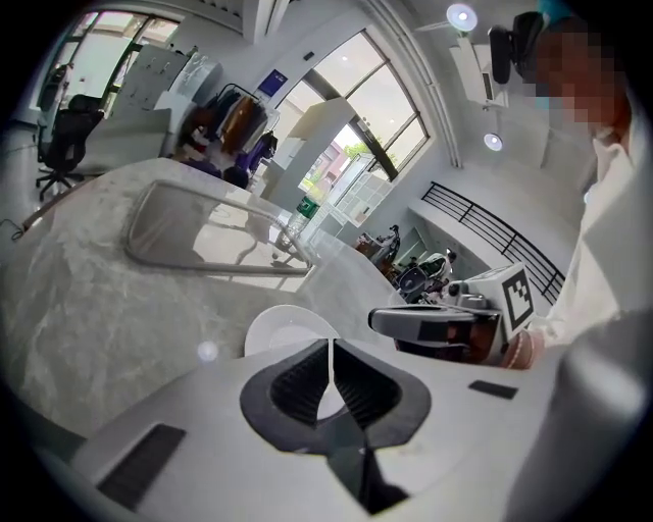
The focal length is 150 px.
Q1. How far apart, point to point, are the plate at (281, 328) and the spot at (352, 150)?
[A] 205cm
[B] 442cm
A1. B

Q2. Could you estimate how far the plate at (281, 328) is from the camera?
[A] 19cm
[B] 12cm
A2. A

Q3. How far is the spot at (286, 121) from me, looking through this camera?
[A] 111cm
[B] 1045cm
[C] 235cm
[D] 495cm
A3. C

